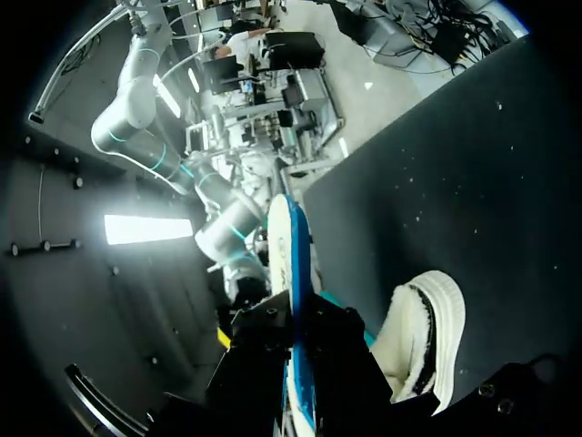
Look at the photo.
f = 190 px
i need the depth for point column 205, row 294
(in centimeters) 403.3 cm
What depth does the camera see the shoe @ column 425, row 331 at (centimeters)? 12.3 cm
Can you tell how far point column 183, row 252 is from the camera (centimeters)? 353.3 cm
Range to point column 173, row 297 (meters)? 2.782 m
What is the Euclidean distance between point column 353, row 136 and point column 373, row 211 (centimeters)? 147.4 cm
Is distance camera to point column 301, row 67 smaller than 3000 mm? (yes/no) Yes
